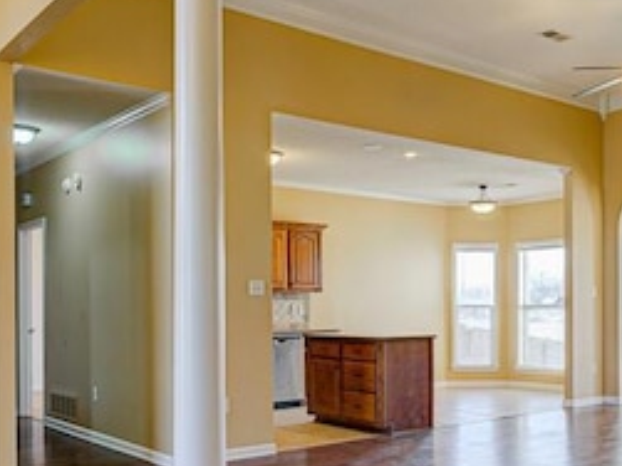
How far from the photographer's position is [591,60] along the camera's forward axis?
23.1ft

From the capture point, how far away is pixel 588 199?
8.36 meters

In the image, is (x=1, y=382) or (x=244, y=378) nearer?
(x=1, y=382)

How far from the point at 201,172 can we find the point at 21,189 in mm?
6620

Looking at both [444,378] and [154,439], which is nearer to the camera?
[154,439]

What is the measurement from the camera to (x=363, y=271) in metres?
11.2

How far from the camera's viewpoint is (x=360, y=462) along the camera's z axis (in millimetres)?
5632

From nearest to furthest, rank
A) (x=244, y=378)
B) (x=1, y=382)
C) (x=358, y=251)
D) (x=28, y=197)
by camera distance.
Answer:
(x=1, y=382) → (x=244, y=378) → (x=28, y=197) → (x=358, y=251)

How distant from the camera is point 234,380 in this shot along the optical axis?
5.75m

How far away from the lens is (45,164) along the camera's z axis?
8.34m

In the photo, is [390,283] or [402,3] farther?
[390,283]

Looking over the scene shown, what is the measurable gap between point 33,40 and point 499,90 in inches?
174

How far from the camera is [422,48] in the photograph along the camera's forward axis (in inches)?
271

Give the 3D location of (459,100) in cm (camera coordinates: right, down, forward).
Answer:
(137, -119, 726)

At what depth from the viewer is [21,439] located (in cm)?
693

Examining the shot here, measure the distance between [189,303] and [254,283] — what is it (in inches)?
121

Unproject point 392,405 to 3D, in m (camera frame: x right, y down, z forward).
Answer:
(0.75, 1.57, 7.07)

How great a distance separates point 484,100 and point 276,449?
3731mm

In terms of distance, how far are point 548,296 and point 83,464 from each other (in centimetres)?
727

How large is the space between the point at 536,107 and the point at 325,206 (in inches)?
149

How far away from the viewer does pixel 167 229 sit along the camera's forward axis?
5744 millimetres

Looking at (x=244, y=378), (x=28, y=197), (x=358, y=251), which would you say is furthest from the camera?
(x=358, y=251)

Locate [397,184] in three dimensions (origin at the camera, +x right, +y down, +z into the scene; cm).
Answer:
(117, -62, 1050)
